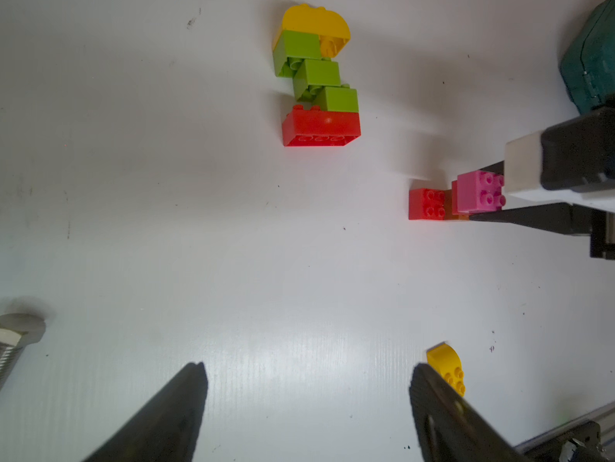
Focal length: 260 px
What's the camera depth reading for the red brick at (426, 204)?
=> 0.280 metres
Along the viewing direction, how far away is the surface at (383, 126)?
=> 0.279 metres
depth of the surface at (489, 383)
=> 0.344 metres
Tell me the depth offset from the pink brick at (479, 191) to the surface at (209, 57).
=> -0.033 metres
